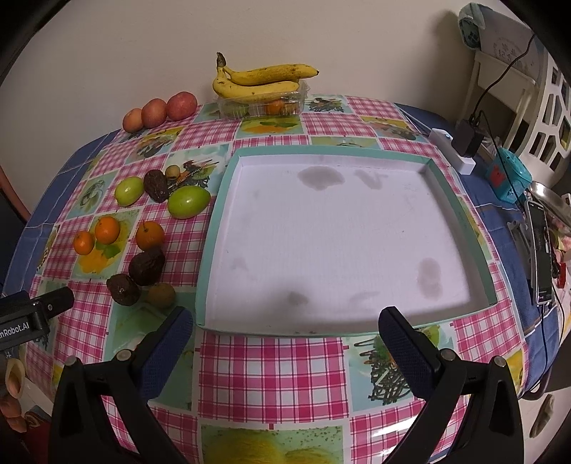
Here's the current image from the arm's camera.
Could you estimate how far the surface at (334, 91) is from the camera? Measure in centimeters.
45.7 cm

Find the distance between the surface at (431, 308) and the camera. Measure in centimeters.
17.6 cm

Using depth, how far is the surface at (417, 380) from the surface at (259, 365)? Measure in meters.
0.134 m

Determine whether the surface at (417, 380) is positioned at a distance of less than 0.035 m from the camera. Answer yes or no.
no

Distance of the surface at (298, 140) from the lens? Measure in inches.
12.6 in

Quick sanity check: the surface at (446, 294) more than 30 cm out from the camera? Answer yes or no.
no

